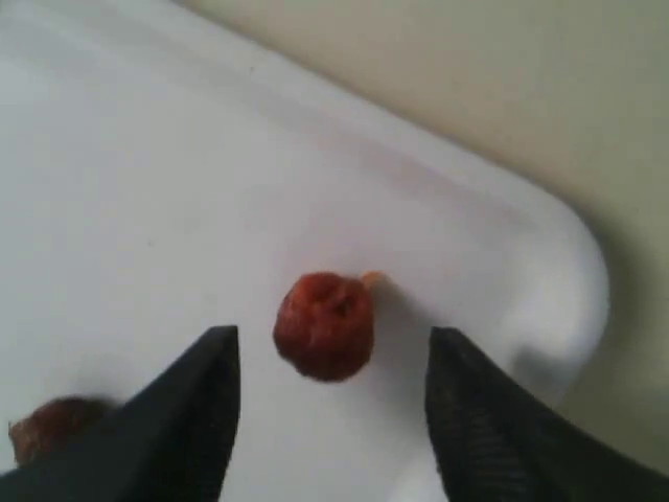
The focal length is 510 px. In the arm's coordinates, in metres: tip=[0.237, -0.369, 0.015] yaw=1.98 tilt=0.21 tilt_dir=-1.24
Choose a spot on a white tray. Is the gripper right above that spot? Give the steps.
White tray: at (184, 173)
Going straight down, the gripper lands at: (343, 352)
Offset right in the picture ≈ -0.049 m
Offset up in the picture ≈ 0.036 m
Picture right, in the arm's axes = (cos(yaw), sin(yaw)) = (cos(1.98), sin(1.98)) = (-0.398, 0.917)
Picture up, in the arm's axes = (-sin(yaw), cos(yaw)) = (-0.917, -0.398)
Move = offset right * picture right + offset up * picture up = -0.049 * (-0.398, 0.917) + 0.036 * (-0.917, -0.398) = (-0.014, -0.059) m
Target = tip + move = (0.237, -0.369) + (-0.014, -0.059) = (0.223, -0.428) m
Distance to move = sqrt((-0.014)^2 + (-0.059)^2) = 0.061 m
Lined up (within 0.02 m)? 0.061 >= 0.02, so no
